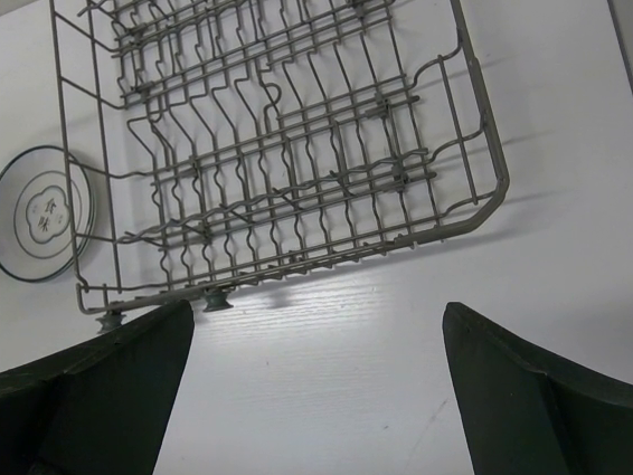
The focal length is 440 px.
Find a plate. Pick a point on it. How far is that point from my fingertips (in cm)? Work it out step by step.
Where the fingertips would meet: at (315, 310), depth ≈ 14.9 cm
Plate: at (30, 218), depth ≈ 58.4 cm
Forward = object depth - fingertip depth = 58.4 - 14.9 = 43.5 cm
Right of the fingertips ≈ -40.1 cm
Down from the fingertips ≈ -6.7 cm
Straight-line distance = √(forward² + right² + down²) = √(43.5² + (-40.1)² + (-6.7)²) = 59.5 cm
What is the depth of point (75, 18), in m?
0.608
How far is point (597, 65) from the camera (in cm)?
41.4
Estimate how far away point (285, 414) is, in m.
0.467
